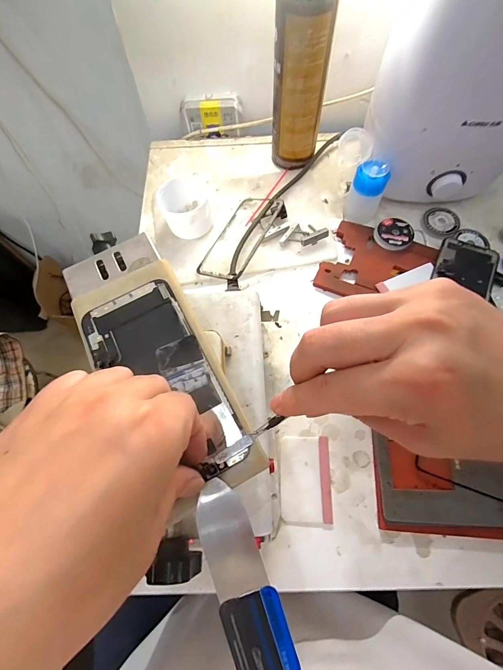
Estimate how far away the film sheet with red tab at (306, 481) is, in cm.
32.5
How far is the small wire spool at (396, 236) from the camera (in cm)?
42.1
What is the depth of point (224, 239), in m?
0.419
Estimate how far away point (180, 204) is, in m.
0.409
